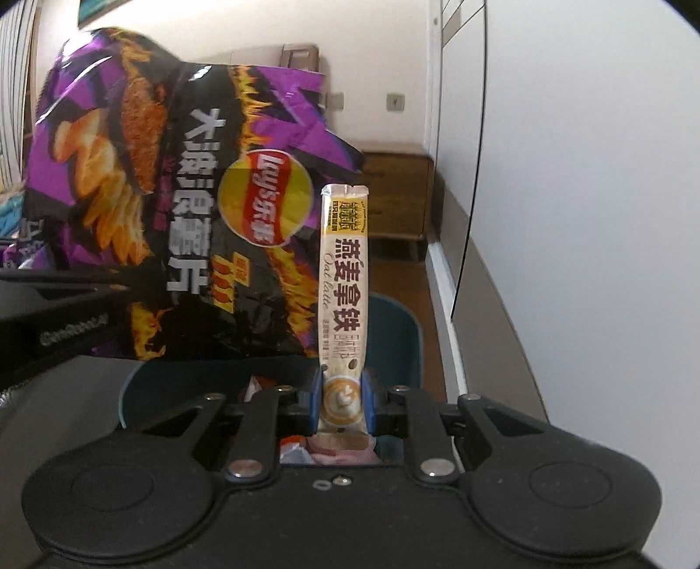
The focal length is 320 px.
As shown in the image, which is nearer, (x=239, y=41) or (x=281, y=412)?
(x=281, y=412)

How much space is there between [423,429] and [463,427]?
0.018 m

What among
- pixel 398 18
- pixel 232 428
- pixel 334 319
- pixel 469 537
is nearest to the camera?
pixel 469 537

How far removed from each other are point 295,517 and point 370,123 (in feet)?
6.905

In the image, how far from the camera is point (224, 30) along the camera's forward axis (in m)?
1.426

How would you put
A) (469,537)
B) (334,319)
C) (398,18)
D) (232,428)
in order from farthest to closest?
(398,18), (334,319), (232,428), (469,537)

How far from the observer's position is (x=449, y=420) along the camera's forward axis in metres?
0.084

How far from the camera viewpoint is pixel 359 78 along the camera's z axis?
5.494 feet

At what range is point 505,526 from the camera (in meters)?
0.036

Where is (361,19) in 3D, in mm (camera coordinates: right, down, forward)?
(125, -1650, 1444)

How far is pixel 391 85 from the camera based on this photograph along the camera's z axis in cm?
169.5

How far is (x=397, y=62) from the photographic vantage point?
5.281 ft

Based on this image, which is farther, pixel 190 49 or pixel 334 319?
pixel 190 49

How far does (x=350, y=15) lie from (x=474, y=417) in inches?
85.67

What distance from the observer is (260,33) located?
1461mm

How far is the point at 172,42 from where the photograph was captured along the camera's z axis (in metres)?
1.415

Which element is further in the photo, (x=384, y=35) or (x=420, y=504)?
(x=384, y=35)

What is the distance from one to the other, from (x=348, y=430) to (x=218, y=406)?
6.2cm

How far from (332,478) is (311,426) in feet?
0.125

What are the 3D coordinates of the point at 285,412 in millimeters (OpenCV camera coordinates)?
(-16, 34, 89)

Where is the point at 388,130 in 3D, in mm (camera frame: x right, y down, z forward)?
(298, -1022, 1852)

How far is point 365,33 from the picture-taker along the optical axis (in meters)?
1.501

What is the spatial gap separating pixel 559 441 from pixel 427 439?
0.105 ft
